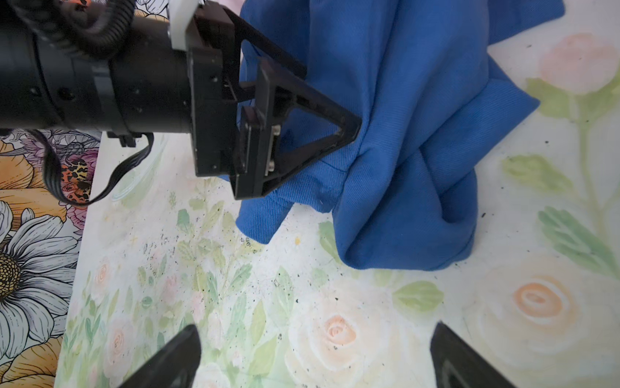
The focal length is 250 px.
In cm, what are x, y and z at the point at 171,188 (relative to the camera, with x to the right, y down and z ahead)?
(-26.0, -0.9, 46.9)

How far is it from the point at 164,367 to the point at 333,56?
166 millimetres

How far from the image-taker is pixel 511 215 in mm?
176

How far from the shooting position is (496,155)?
0.623 feet

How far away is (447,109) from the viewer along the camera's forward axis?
16.2cm

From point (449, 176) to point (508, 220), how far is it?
5.3 cm

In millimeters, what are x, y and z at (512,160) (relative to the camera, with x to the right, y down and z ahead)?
(154, -24, 183)

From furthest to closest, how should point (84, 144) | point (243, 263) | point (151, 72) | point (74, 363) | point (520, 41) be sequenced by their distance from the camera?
point (84, 144) > point (74, 363) > point (243, 263) > point (520, 41) > point (151, 72)

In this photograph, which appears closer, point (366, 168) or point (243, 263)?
point (366, 168)

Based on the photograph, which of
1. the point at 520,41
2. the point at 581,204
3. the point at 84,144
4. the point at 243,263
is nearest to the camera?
the point at 581,204

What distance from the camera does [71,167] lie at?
0.79 meters

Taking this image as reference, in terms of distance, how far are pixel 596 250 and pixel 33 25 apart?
292 millimetres

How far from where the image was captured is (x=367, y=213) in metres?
0.18

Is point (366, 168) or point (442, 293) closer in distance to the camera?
point (366, 168)

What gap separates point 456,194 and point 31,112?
0.24 m

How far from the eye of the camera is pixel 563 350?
147 mm

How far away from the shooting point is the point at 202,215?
1.293ft

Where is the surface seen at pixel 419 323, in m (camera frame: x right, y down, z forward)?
(0.087, 0.096, 0.193)

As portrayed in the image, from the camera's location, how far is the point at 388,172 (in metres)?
0.16

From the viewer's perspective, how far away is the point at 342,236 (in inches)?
7.63

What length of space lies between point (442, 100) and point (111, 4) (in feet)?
0.59

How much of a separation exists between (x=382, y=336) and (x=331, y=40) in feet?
0.71

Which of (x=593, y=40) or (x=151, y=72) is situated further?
(x=593, y=40)
